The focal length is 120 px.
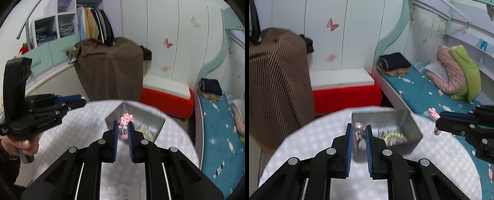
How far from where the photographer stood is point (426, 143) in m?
0.31

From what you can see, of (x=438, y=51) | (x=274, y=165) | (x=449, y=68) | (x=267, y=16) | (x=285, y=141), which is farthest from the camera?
(x=438, y=51)

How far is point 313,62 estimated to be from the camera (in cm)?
115.1

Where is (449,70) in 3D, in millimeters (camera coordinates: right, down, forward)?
(848, -308, 1107)

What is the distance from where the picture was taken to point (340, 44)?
115.2 cm

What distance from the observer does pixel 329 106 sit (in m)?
1.12

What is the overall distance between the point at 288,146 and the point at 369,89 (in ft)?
3.26

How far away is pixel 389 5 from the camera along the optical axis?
3.423 feet

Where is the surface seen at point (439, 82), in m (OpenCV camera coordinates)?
(0.754, -0.185, 1.221)

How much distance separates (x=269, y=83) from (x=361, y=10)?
1079 mm

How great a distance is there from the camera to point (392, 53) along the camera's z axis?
1.32 meters

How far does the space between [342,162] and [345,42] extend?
4.195ft

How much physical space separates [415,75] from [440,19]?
1016mm

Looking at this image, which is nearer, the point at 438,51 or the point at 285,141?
the point at 285,141

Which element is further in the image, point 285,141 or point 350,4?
point 350,4

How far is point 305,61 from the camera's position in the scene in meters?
0.76

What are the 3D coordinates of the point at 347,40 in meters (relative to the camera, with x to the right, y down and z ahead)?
(-0.237, -0.604, 1.157)

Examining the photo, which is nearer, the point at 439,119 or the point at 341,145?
the point at 341,145

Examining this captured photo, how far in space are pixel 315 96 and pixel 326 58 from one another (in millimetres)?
443

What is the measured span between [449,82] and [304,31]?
1545mm

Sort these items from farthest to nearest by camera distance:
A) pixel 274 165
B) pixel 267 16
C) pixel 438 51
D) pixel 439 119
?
1. pixel 438 51
2. pixel 267 16
3. pixel 274 165
4. pixel 439 119

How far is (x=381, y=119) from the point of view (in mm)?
308

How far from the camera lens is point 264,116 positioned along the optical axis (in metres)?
0.48
